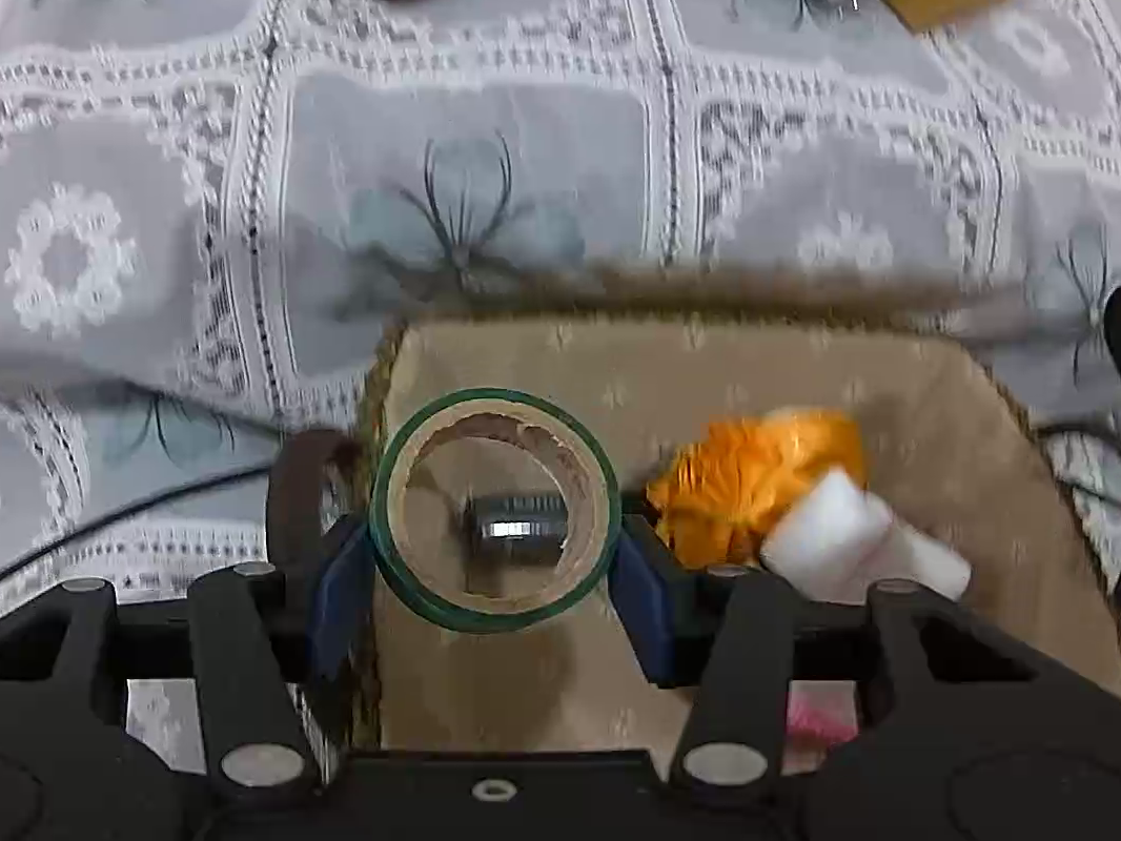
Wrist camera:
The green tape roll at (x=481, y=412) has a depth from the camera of 146 mm.
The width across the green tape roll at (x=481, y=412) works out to 45 mm.
